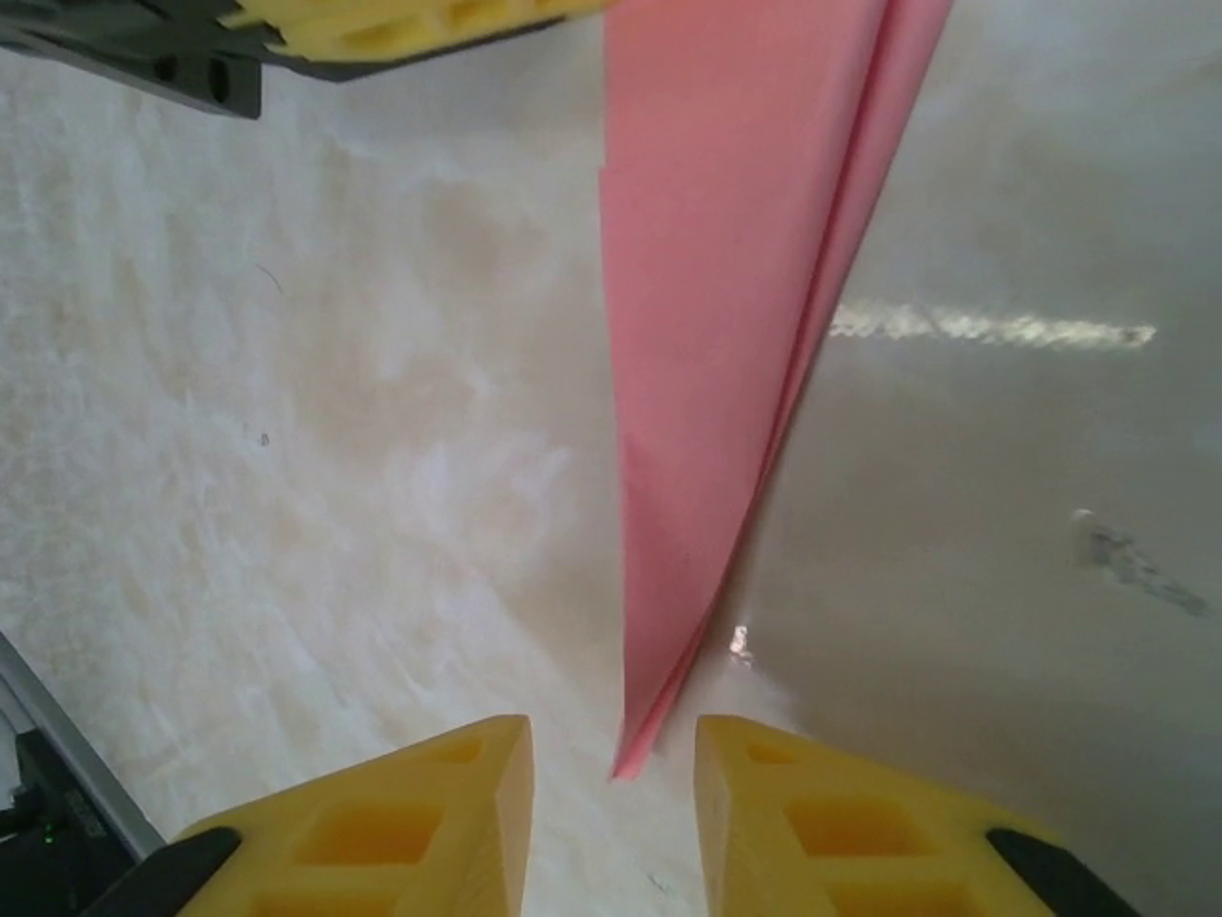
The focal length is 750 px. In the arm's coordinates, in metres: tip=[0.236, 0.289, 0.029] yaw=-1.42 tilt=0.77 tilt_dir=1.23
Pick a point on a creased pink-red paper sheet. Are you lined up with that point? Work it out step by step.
Creased pink-red paper sheet: pixel (757, 115)
Going straight down, the gripper lands at: (698, 702)
Offset right in the picture ≈ 0.010 m
Offset up in the picture ≈ 0.077 m
Picture right, in the arm's axes = (cos(yaw), sin(yaw)) = (cos(-1.42), sin(-1.42)) = (0.150, -0.989)
Picture up, in the arm's axes = (-sin(yaw), cos(yaw)) = (0.989, 0.150)
Move = offset right × picture right + offset up × picture up = 0.010 × (0.150, -0.989) + 0.077 × (0.989, 0.150) = (0.078, 0.002) m
Target = tip + move = (0.236, 0.289) + (0.078, 0.002) = (0.314, 0.291) m
Distance to move = √(0.078² + 0.002²) = 0.078 m
Lined up (within 0.02 m)? 0.078 ≥ 0.02, so no
